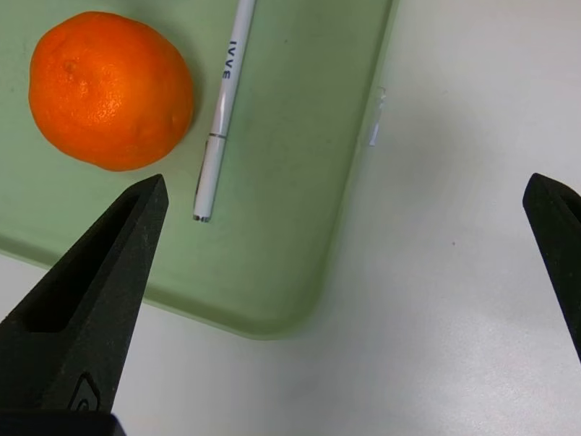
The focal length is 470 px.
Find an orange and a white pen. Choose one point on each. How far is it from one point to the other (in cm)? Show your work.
Orange: at (112, 86), depth ≈ 19.7 cm
White pen: at (204, 194), depth ≈ 25.4 cm
Difference across the image ≈ 5.2 cm
Depth difference = 25.4 - 19.7 = 5.7 cm
Straight-line distance = √(difference across the image² + depth difference²) = √(5.2² + 5.7²) = 7.7 cm
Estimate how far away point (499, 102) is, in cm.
23.0
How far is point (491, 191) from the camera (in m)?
0.230
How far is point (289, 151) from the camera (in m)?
0.251
